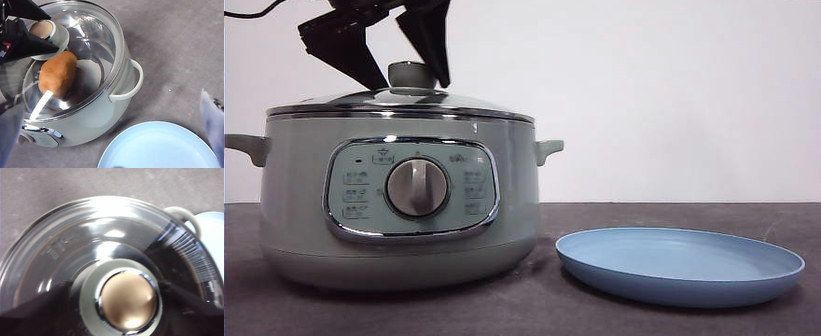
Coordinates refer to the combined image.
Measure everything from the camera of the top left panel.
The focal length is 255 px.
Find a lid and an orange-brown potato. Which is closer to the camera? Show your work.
Lid: at (99, 39), depth ≈ 48.8 cm
Orange-brown potato: at (57, 73), depth ≈ 43.4 cm
Depths: 43.4 < 48.8
Answer: orange-brown potato
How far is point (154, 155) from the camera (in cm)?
42.9
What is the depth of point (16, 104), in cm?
11.6
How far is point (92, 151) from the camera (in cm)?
45.7
